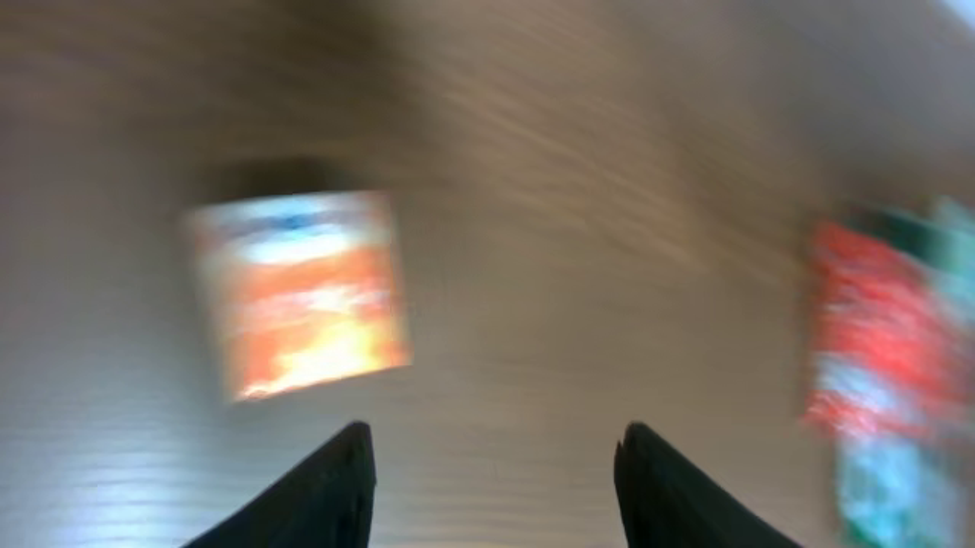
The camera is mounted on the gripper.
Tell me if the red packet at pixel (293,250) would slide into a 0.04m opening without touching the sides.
No
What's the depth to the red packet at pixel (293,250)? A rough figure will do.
About 19cm
